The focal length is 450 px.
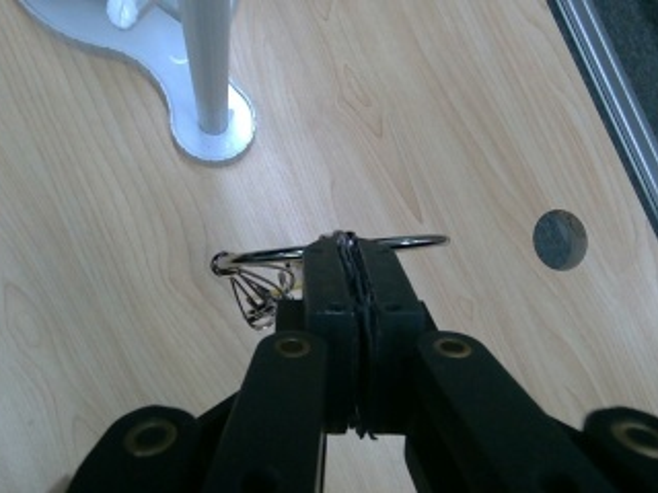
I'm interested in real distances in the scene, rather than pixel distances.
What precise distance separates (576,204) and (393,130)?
6.46 inches

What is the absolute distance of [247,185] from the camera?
0.314 meters

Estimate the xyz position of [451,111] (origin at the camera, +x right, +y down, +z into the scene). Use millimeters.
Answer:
(95, -105, 353)

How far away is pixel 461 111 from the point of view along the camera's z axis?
1.165 ft

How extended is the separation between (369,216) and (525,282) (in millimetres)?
136

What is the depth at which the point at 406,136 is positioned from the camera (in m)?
0.343

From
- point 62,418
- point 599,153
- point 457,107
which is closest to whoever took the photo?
point 62,418

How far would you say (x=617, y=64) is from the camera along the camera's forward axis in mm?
1106

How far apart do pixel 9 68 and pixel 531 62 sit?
0.390 metres

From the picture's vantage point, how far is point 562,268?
0.366 meters

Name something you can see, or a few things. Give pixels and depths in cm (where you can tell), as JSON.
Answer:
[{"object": "keys", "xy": [258, 294]}, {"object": "post", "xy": [204, 62], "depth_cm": 20.5}, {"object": "grey round plug", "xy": [558, 241], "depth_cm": 36.7}, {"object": "metal key ring", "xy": [406, 245]}]

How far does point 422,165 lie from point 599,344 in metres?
0.204

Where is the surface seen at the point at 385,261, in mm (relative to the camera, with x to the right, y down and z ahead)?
(12, 3, 99)

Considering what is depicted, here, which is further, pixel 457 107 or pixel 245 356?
pixel 457 107

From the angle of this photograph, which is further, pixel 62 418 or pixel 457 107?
pixel 457 107

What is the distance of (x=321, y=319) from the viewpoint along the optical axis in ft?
0.260

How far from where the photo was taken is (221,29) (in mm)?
183

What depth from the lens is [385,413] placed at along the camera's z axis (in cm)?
8.0
